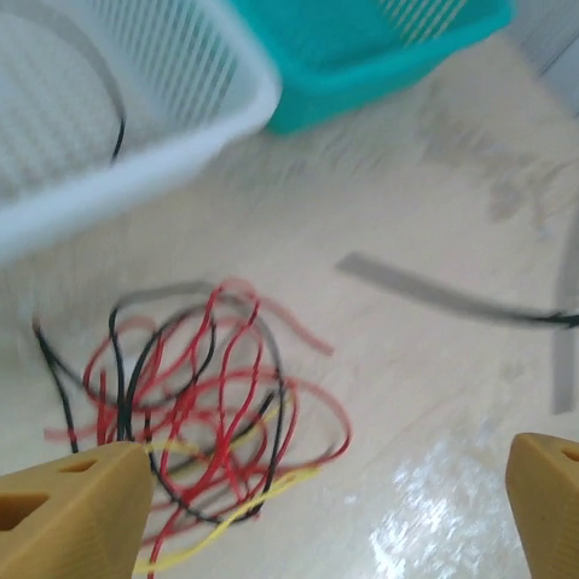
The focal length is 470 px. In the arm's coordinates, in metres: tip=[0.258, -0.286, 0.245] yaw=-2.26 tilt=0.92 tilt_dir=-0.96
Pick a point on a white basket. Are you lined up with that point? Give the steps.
White basket: at (39, 80)
Going straight down, the gripper lands at: (204, 481)
Offset right in the image ≈ -0.151 m
Offset up in the image ≈ 0.278 m
Image right, in the arm's axes = (cos(yaw), sin(yaw)) = (cos(-2.26), sin(-2.26)) = (-0.636, -0.772)
Image up, in the arm's axes = (-sin(yaw), cos(yaw)) = (0.772, -0.636)
Move = offset right × image right + offset up × image up = -0.151 × (-0.636, -0.772) + 0.278 × (0.772, -0.636) = (0.311, -0.060) m
New position = tip + move = (0.258, -0.286) + (0.311, -0.060) = (0.569, -0.346) m
Distance to move = √(0.311² + (-0.060)²) = 0.317 m
Lined up (within 0.02 m)? 0.317 ≥ 0.02, so no
